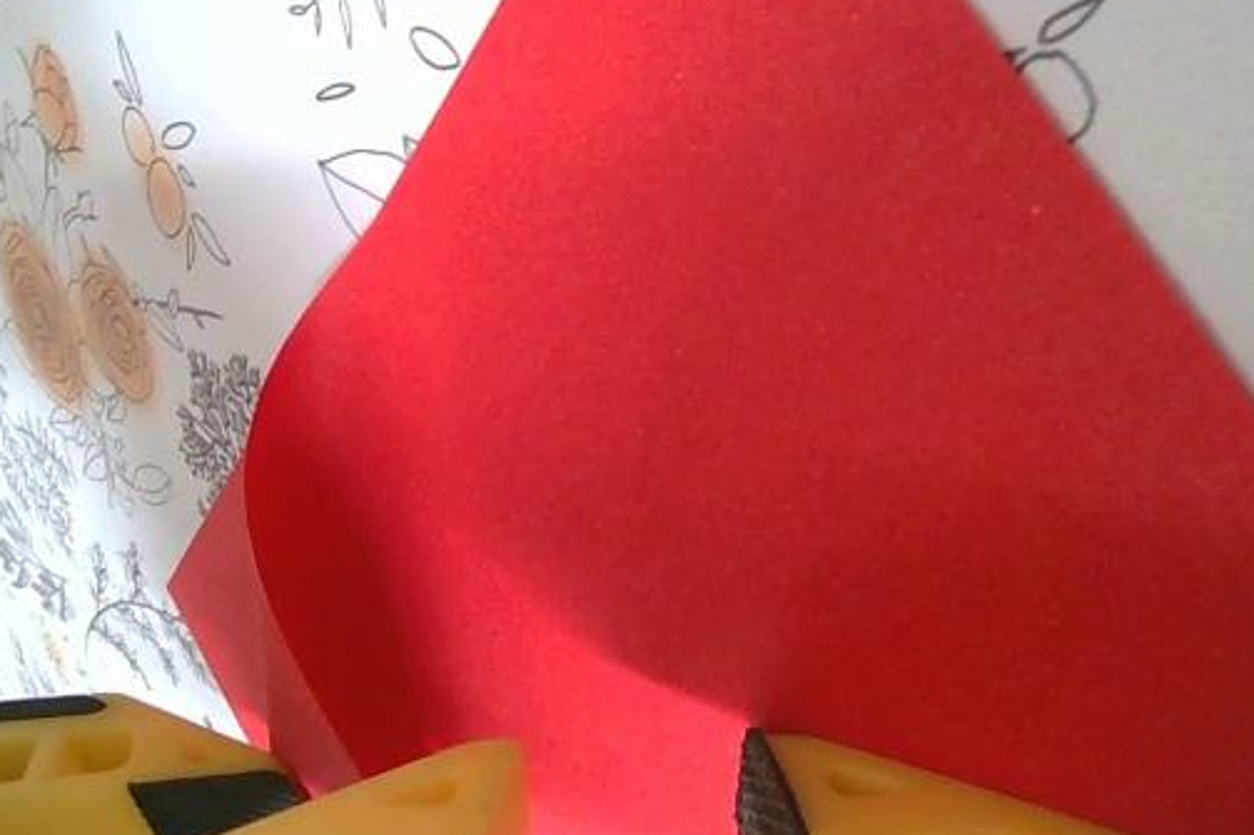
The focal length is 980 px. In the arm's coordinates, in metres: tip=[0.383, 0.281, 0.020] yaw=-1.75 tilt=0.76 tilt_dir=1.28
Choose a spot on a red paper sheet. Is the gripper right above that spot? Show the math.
Red paper sheet: pixel (744, 382)
Going straight down, the gripper lands at: (690, 743)
Error right in the picture ≈ 0.006 m
Error up in the picture ≈ 0.040 m
Picture right, in the arm's axes = (cos(yaw), sin(yaw)) = (cos(-1.75), sin(-1.75)) = (-0.178, -0.984)
Picture up, in the arm's axes = (-sin(yaw), cos(yaw)) = (0.984, -0.178)
Move = error right · picture right + error up · picture up = 0.006 · (-0.178, -0.984) + 0.040 · (0.984, -0.178) = (0.038, -0.013) m
Target = tip + move = (0.383, 0.281) + (0.038, -0.013) = (0.421, 0.268) m
Distance to move = √(0.038² + (-0.013)²) = 0.040 m
Lined up (within 0.02 m)? 0.040 ≥ 0.02, so no
